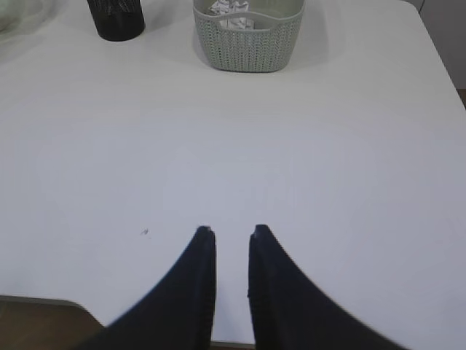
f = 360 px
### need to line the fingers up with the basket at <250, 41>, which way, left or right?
right

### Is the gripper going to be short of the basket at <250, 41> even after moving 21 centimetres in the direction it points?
yes

